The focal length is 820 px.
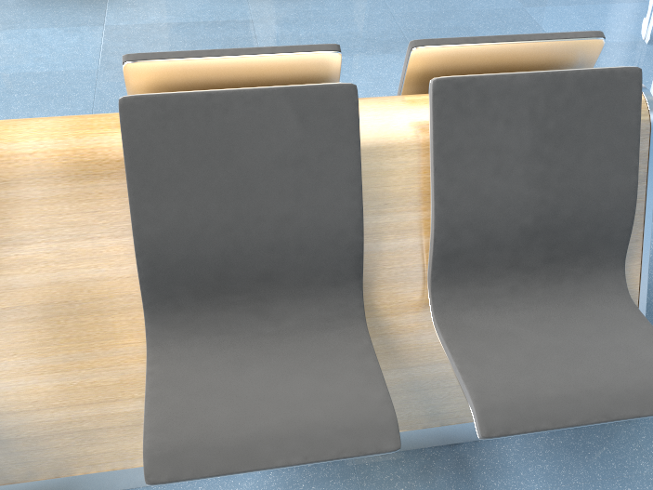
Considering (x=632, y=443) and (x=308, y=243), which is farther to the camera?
(x=632, y=443)

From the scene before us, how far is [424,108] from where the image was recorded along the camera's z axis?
73.6 inches

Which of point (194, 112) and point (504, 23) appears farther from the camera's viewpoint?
point (504, 23)

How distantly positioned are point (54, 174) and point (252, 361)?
57 cm

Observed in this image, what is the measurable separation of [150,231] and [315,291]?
391 millimetres

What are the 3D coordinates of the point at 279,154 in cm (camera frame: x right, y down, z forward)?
(-10, -19, 174)

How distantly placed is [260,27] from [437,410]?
2650mm

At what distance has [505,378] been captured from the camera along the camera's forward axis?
1725mm

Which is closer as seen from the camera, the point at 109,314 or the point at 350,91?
the point at 350,91

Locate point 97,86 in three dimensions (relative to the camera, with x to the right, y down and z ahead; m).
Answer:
(-1.00, -0.69, 3.62)

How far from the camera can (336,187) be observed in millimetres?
1777

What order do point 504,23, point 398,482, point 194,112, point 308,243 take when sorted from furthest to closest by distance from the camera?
point 504,23
point 398,482
point 308,243
point 194,112

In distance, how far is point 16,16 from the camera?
4212 millimetres

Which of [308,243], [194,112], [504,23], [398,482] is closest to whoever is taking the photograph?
[194,112]

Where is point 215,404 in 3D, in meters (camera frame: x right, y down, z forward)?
(-0.22, 0.32, 1.67)

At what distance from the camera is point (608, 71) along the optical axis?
5.91ft

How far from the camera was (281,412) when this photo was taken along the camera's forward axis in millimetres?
1652

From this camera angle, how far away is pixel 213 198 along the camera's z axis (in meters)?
1.74

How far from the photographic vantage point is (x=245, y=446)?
1.59m

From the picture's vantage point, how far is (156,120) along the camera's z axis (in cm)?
168

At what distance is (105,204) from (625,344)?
118 centimetres

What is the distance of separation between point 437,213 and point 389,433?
0.50 meters

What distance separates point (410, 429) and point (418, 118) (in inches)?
30.6
